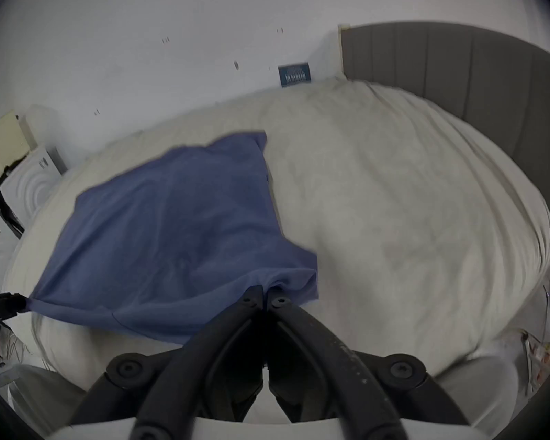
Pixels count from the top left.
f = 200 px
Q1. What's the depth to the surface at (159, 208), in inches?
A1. It's roughly 11.7 in from the lens.

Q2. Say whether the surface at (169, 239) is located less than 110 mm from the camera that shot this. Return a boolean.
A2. False

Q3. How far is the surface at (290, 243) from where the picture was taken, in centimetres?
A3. Depth: 22.7 cm.

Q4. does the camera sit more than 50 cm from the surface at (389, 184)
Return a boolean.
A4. False

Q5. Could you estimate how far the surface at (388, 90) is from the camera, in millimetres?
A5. 480 mm or so.

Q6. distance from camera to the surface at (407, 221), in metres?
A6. I'd estimate 0.219 m.

